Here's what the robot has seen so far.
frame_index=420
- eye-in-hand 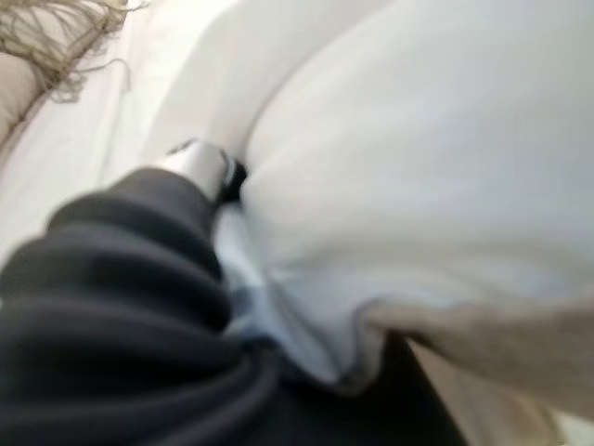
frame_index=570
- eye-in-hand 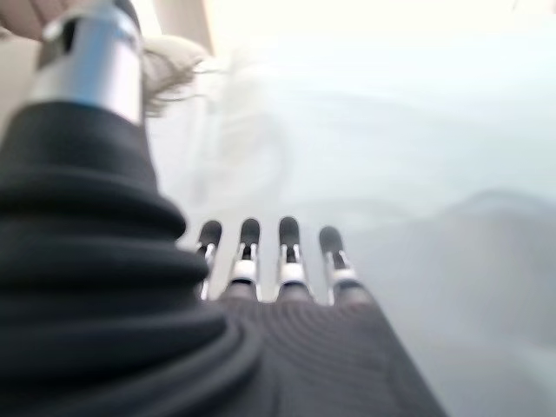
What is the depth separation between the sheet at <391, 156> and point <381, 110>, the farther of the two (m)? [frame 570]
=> 0.062
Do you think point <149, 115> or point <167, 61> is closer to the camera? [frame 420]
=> point <149, 115>
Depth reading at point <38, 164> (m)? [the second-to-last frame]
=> 0.531
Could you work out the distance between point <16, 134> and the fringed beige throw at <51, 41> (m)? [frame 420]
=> 0.324
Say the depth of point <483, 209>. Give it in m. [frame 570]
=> 0.230
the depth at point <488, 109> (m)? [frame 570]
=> 0.310
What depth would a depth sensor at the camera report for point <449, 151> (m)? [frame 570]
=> 0.294
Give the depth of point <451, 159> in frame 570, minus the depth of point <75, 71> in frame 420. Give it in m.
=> -0.533
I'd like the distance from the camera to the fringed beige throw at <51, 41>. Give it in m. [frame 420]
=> 0.806
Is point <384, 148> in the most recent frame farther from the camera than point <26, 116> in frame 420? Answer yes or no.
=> no
